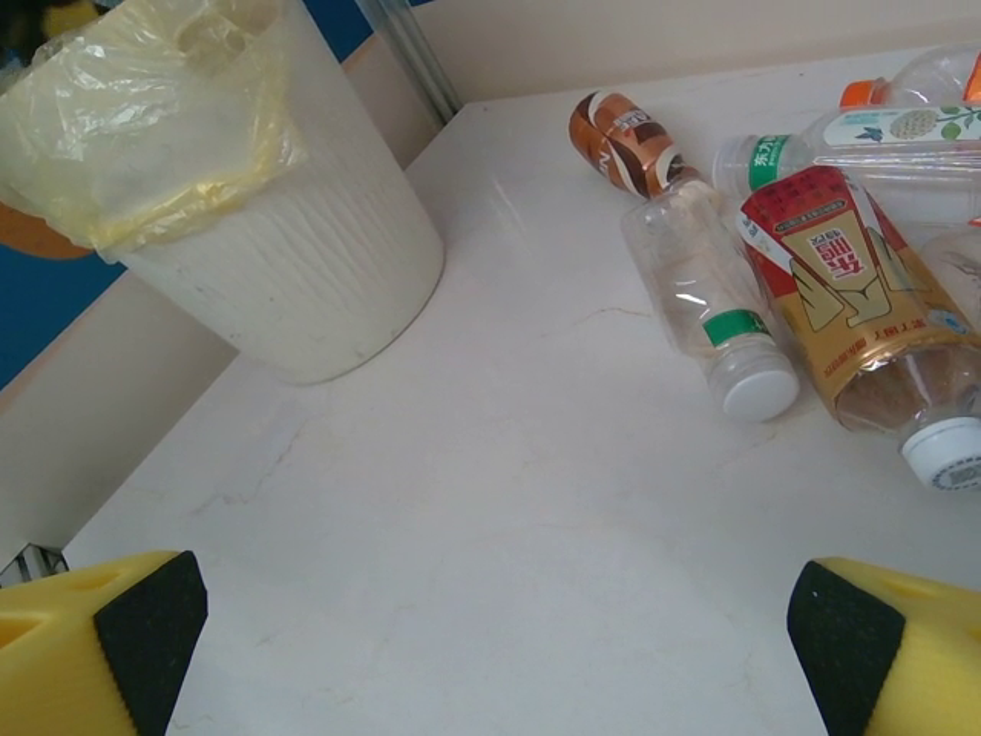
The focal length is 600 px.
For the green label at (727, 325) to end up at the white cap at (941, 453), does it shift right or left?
right
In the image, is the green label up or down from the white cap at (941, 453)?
up
